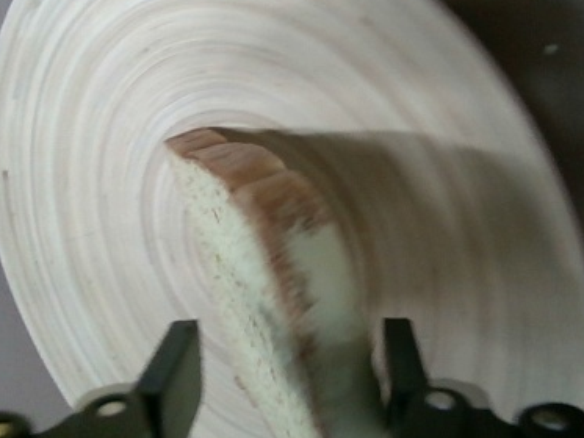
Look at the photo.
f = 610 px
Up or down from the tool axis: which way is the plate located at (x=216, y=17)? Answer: It's up in the gripper's frame.
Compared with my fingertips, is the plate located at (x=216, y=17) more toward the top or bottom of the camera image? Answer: The plate located at (x=216, y=17) is closer to the top edge than the fingertips.
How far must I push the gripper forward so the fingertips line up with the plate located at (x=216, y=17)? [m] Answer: Approx. 0.083 meters.
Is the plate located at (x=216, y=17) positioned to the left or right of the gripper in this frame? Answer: Left, I think.
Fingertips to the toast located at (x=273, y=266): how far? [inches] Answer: Roughly 1.2 inches.
